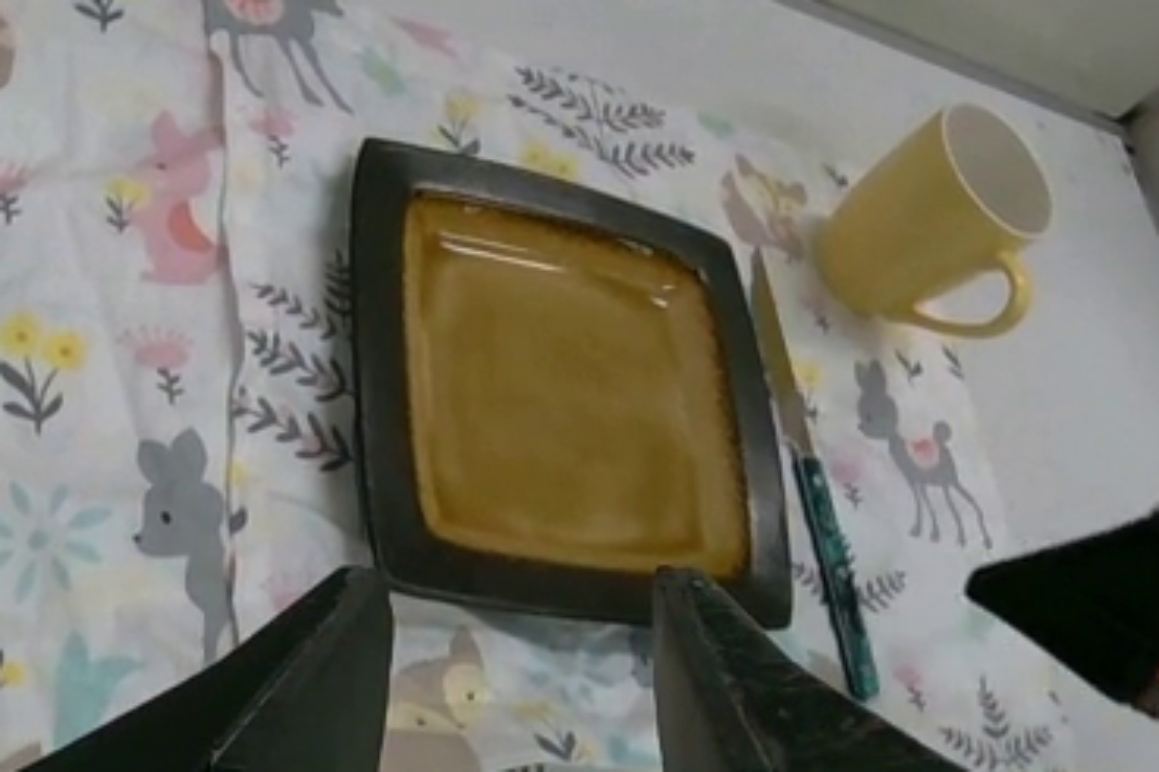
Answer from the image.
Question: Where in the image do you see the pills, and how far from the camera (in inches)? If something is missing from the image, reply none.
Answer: none

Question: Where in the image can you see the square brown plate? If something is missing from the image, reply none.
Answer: column 570, row 390

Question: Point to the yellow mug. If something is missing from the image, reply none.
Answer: column 931, row 211

